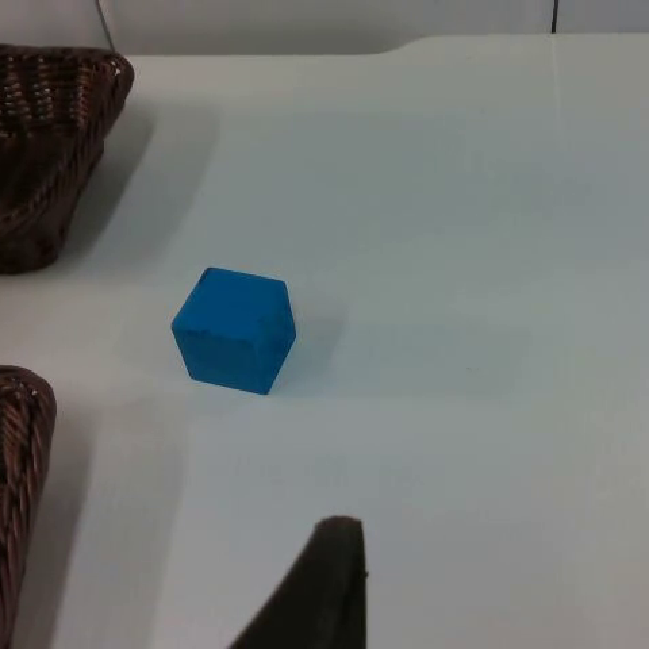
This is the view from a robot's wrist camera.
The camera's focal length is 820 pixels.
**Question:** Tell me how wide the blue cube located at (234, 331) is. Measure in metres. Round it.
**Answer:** I'd say 0.07m.

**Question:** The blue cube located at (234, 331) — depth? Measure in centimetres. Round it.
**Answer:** Approximately 45cm.

